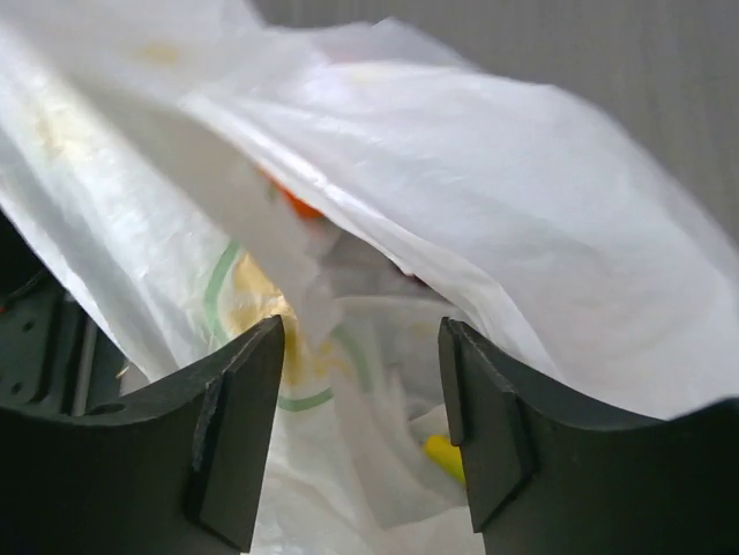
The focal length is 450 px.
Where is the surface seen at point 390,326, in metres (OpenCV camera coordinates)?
(0.012, 0.029, 0.269)

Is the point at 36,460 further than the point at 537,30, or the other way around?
the point at 537,30

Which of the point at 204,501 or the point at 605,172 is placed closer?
the point at 204,501

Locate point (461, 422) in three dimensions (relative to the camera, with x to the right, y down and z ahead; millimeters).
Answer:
(25, 41, 127)

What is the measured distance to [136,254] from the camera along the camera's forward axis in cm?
15.5

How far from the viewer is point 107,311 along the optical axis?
153 mm

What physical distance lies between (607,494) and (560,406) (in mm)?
24

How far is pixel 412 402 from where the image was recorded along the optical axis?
254 millimetres

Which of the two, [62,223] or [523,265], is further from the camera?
[523,265]

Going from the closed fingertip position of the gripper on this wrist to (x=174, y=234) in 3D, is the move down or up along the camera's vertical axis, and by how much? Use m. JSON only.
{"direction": "up", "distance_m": 0.033}

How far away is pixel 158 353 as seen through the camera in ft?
0.50

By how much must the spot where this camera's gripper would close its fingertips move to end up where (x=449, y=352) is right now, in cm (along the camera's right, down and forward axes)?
(2.7, 0.6, -0.7)

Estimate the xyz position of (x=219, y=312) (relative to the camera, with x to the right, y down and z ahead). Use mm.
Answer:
(-51, 12, 152)

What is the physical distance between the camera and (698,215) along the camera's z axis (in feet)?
0.89

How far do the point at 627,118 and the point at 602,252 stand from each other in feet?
0.34

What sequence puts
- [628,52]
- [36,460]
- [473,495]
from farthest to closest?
[628,52] > [473,495] > [36,460]

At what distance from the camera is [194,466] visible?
7.7 centimetres

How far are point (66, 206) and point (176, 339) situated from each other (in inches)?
2.43

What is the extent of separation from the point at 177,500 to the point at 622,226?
0.27m

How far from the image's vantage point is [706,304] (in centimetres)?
25.4

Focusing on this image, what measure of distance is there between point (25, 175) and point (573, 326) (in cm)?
26.2

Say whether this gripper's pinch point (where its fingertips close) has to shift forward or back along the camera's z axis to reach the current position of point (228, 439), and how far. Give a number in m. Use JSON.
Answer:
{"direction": "back", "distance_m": 0.055}

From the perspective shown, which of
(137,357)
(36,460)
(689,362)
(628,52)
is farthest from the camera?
(628,52)

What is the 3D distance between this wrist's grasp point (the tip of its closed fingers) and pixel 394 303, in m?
0.12

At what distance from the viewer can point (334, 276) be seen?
0.28m

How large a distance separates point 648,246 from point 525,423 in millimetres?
231

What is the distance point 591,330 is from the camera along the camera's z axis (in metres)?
0.25
